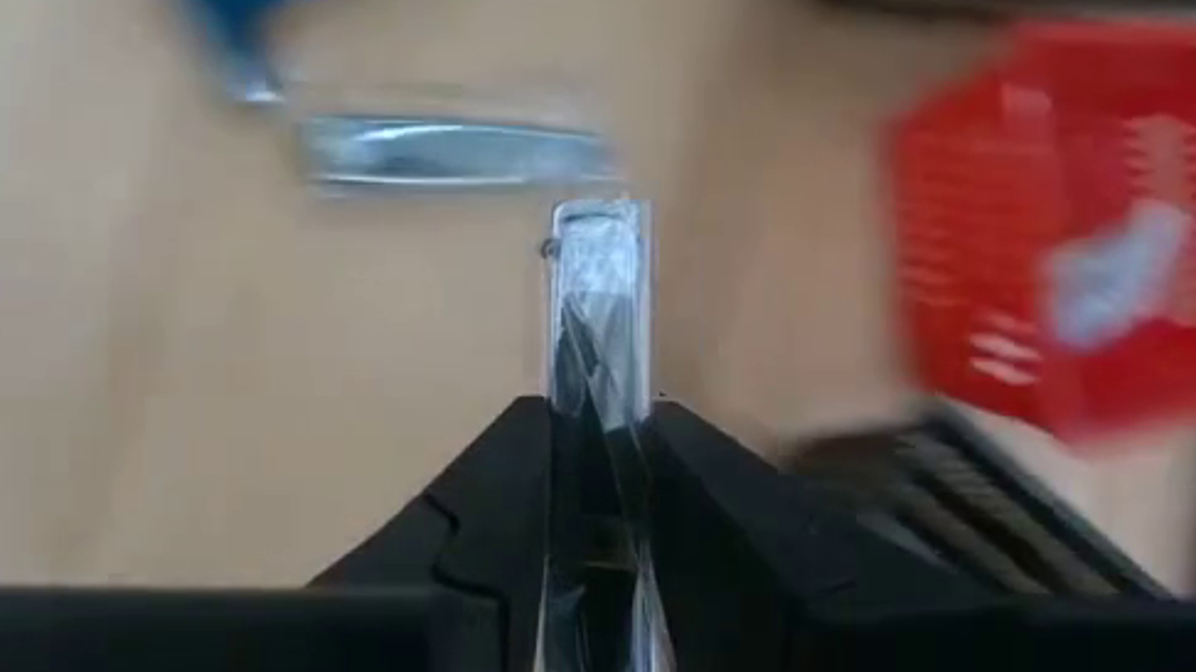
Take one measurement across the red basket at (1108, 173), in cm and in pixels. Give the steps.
Actual size: about 11.0 cm
Edge pixels: (1100, 24), (1124, 424)
Size in the image = sqrt((1124 - 1100)^2 + (424 - 24)^2) = 401 px
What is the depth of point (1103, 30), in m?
0.219
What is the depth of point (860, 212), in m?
0.248
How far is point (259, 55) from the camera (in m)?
0.178
